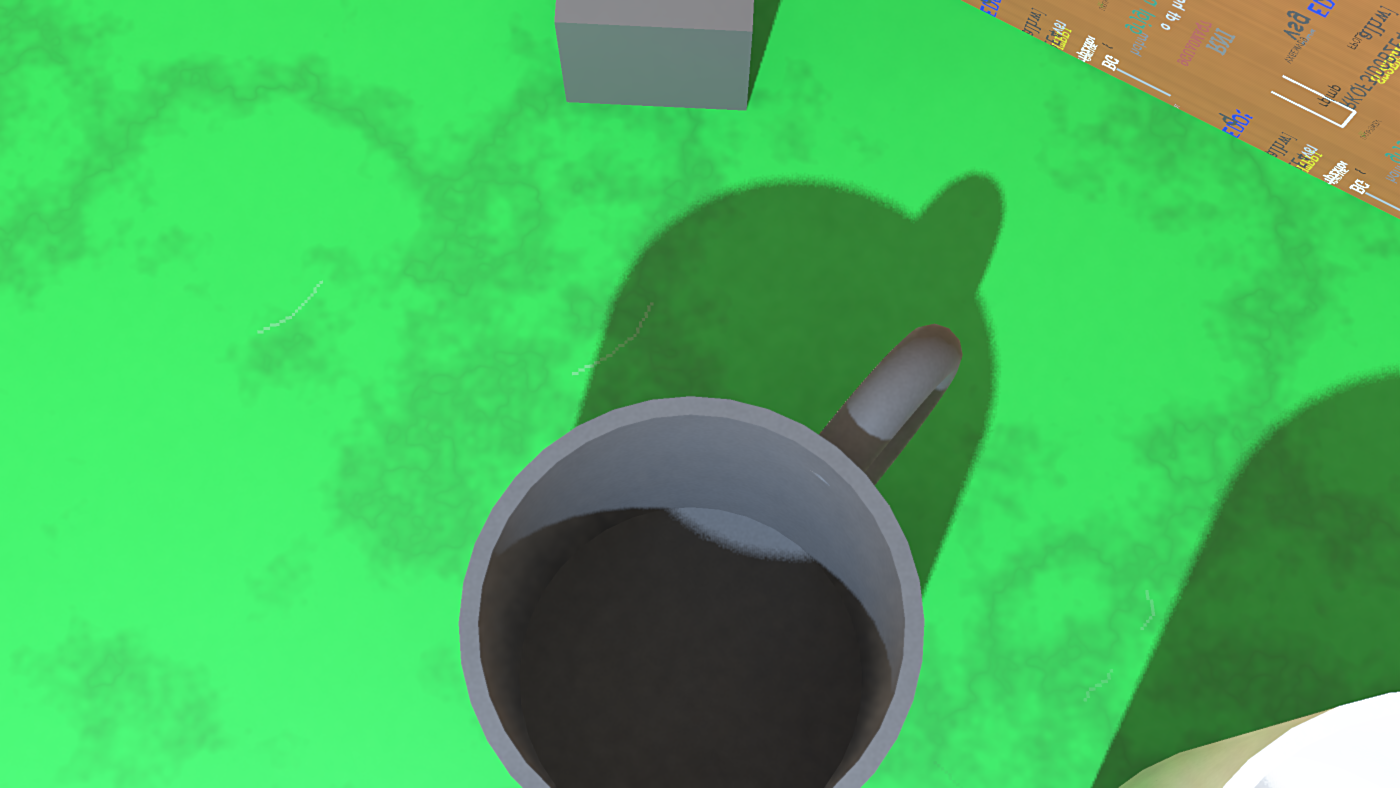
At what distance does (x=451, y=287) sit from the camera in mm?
390

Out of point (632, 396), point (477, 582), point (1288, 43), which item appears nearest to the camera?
point (477, 582)

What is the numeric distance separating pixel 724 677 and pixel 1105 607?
0.076 metres

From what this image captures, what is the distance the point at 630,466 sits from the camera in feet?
1.084

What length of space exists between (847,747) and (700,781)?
29mm

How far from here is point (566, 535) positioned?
0.351 meters

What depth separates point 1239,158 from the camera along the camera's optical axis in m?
0.398

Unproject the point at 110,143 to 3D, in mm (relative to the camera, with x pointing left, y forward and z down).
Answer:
(123, 397, -52)

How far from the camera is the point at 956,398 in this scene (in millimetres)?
384

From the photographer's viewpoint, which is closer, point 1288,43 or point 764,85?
point 1288,43

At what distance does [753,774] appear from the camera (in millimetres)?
361

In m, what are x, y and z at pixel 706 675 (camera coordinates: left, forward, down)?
(-0.001, 0.366, 0.054)

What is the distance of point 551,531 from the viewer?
33.8 cm

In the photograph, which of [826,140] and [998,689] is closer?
[998,689]

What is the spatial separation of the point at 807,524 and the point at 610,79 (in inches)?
4.07

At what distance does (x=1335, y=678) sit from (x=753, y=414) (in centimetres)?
14.4

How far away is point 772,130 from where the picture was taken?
39.9 centimetres

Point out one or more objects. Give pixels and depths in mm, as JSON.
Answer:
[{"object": "mug", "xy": [705, 593], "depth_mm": 370}]
